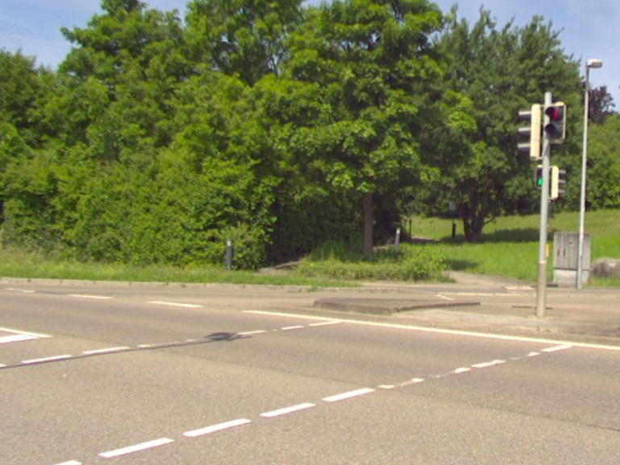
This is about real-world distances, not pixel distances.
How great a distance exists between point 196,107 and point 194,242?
5264mm

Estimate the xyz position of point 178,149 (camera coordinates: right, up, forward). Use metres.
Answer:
(-5.17, 3.27, 33.26)

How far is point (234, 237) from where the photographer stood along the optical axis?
29.0 metres

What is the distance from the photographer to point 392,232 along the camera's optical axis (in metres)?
47.5

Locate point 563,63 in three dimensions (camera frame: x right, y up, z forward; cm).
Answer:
(1352, 873, 4130)

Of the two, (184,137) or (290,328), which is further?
(184,137)

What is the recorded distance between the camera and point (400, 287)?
23222 millimetres

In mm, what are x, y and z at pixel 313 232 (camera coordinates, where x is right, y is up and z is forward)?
(230, 15, 38474)

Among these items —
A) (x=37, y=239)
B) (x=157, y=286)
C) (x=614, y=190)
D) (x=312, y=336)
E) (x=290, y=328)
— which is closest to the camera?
(x=312, y=336)

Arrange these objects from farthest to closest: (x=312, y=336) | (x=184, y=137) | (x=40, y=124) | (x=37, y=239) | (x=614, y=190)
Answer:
(x=614, y=190)
(x=40, y=124)
(x=37, y=239)
(x=184, y=137)
(x=312, y=336)

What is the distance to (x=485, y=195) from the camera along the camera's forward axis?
4248 centimetres

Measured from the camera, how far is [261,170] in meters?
31.7

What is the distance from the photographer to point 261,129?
27.9 meters

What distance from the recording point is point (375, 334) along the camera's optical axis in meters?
11.1

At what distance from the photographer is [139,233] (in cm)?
2998

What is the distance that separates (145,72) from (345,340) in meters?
29.3

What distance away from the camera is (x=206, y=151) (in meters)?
29.9

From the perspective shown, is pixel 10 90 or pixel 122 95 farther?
pixel 10 90

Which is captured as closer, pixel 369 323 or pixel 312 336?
pixel 312 336

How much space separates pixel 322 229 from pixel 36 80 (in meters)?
18.7

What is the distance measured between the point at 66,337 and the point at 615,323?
7903mm

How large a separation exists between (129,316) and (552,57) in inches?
1282

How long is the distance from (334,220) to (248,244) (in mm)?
11736
